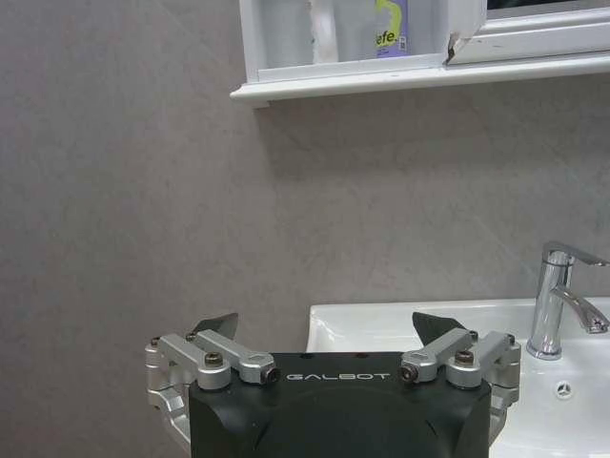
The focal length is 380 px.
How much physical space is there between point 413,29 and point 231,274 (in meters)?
0.530

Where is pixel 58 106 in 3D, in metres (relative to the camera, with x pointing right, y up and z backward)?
(-0.457, 0.234, -0.685)

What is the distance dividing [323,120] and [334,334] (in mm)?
377

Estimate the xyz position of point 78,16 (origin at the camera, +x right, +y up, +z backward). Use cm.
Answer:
(-39.4, 37.4, -64.2)

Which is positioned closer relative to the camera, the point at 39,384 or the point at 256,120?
the point at 256,120

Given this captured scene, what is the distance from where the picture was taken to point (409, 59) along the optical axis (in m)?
0.515

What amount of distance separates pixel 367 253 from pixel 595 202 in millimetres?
391

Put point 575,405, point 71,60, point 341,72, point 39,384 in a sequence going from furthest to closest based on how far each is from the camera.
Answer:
point 39,384 → point 71,60 → point 575,405 → point 341,72

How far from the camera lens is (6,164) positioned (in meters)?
0.724

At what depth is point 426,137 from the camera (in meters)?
0.631

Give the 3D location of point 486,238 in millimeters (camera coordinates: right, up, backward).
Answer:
(318, -8, -662)

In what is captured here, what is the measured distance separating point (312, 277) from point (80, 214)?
471 mm

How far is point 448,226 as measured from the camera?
663 mm

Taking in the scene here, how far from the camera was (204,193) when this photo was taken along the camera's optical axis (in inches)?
27.37

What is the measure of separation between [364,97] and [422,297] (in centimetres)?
37.3

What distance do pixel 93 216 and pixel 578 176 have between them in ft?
2.884

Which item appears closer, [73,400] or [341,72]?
[341,72]

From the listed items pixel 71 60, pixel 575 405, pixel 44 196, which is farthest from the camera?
pixel 44 196

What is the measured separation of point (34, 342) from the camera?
2.694ft

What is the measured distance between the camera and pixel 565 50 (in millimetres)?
482

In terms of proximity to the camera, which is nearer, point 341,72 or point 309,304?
point 341,72

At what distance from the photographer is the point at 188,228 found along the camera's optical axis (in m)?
0.716

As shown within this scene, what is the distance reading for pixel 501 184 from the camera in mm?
637
